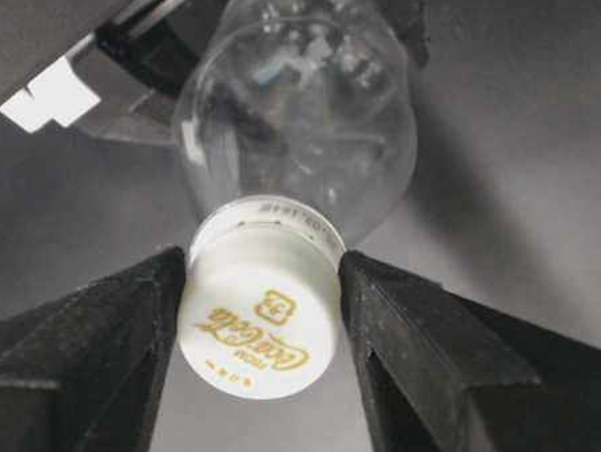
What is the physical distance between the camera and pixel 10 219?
1.265 ft

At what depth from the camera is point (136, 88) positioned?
255 mm

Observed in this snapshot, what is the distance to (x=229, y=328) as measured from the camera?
15.2cm

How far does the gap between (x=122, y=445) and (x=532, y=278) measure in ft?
0.930

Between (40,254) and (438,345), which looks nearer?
(438,345)

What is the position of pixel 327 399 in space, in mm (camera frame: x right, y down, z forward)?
(13, 83, 418)

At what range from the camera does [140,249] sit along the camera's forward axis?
15.24 inches

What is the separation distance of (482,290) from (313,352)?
0.785 ft

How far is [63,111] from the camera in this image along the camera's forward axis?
0.837 feet

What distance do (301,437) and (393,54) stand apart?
0.812 feet

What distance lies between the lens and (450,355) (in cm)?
9.8

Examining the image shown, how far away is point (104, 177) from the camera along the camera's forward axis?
1.216ft

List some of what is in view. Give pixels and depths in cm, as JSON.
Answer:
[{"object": "small round white bottle cap", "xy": [263, 313], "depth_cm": 15.1}]

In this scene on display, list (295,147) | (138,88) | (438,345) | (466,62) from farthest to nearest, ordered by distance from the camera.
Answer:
(466,62) → (138,88) → (295,147) → (438,345)

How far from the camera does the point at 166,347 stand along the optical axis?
0.146m

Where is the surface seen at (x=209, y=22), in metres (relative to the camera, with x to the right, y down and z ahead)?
(-0.035, -0.078, 0.333)

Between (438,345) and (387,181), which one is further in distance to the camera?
(387,181)
